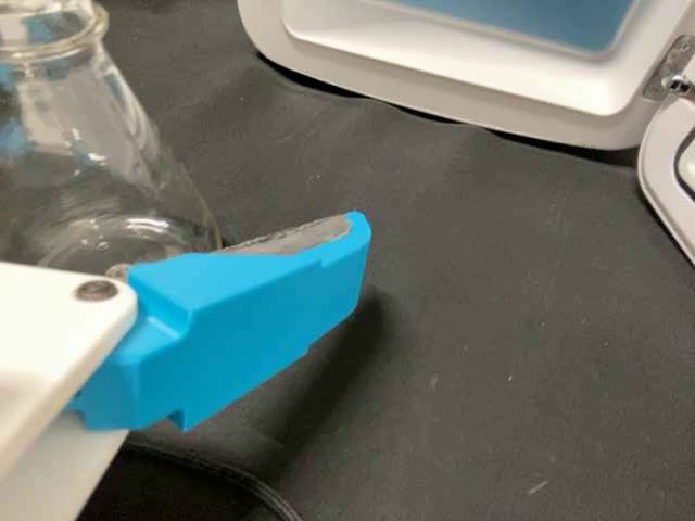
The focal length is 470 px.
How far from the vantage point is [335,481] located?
0.158 meters

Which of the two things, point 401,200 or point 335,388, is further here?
point 401,200

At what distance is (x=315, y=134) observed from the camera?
28.1 centimetres

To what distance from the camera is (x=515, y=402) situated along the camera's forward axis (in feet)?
0.604

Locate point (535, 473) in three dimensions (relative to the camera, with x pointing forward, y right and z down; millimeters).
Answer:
(167, 67, 75)

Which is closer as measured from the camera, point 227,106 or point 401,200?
point 401,200

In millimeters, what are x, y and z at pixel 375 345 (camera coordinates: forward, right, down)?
(193, 13, 35)

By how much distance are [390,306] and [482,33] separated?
0.230 m

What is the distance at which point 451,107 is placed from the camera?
0.300 m

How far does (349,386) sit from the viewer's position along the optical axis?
180mm

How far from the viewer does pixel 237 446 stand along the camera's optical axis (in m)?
0.162

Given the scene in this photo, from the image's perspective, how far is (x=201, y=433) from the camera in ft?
0.536

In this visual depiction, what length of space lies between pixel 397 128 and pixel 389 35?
6.8cm

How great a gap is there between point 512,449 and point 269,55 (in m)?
0.266

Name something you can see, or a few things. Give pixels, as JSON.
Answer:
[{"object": "flask", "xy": [87, 162]}]

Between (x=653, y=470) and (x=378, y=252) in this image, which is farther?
(x=378, y=252)

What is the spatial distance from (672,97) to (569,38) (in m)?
0.109

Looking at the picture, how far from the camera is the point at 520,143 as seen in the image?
298mm
